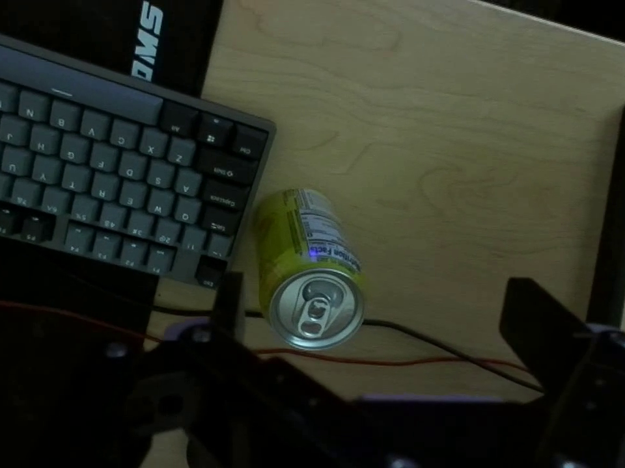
Query: how far away is the keyboard at 67,153 from the camera in this shot
I need it in centimeters.
Result: 31.3 cm
Query: how far away is the table at 425,136 from the camera in this shot
I need it in centimeters.
Result: 36.6 cm
Query: how far away is point 34,73 from the camera in this shot
I need it in centimeters.
Result: 29.2 cm
Query: how far away is point 394,232 from the camera in this shot
I need it in centimeters.
Result: 39.5 cm
Query: how far away is point 492,341 from the camera in this shot
I need it in centimeters.
Result: 44.9 cm
Query: how far away is the can at 309,260 from the camera in this shot
I need it in centimeters.
Result: 26.9 cm
Query: I'm trying to tell which is farther from the camera, point 443,84 or point 22,75.
Result: point 443,84
Query: Between point 272,132 and point 41,396, which is nearer the lens?
Result: point 272,132
